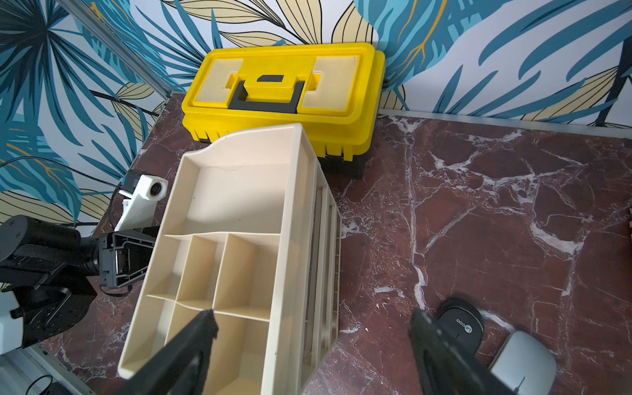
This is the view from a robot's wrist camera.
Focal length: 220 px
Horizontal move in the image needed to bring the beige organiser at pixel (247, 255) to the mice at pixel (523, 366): right.
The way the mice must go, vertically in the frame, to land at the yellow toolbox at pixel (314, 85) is up.
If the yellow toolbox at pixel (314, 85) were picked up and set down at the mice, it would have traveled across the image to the right.
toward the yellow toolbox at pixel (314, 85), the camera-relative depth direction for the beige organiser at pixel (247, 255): farther
